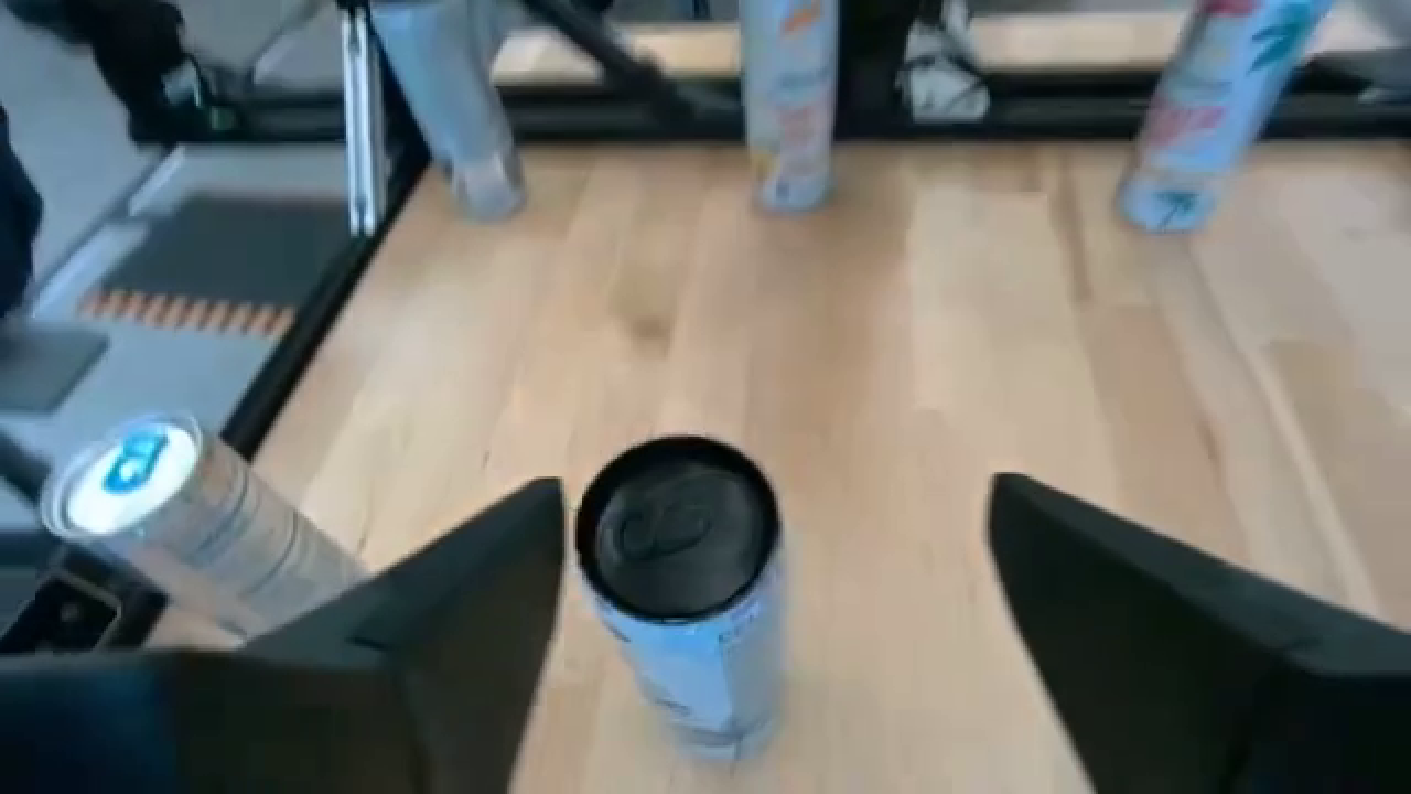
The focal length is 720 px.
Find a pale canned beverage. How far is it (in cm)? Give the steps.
Position in the image: (159, 499)
Edge pixels: (168, 596), (243, 463)
Apparent size = sqrt((243 - 168)^2 + (596 - 463)^2) = 153 px
Physical size ≈ 5.4 cm
Depth = focal length * physical size / apparent size = 720 * 5.4 / 153 = 25.4 cm
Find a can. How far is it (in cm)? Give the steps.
Position in the image: (1246, 36)
Edge pixels: (1164, 74), (1262, 129)
Apparent size = sqrt((1262 - 1164)^2 + (129 - 74)^2) = 112 px
Physical size ≈ 6.1 cm
Depth = focal length * physical size / apparent size = 720 * 6.1 / 112 = 39.2 cm
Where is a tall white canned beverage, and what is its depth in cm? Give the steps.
Position in the image: (781, 95)
Edge pixels: (746, 105), (834, 105)
Apparent size = 834 - 746 = 88 px
Physical size ≈ 5.5 cm
Depth = focal length * physical size / apparent size = 720 * 5.5 / 88 = 45.0 cm
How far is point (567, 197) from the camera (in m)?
0.540
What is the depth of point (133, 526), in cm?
23.0
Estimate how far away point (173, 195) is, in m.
0.597
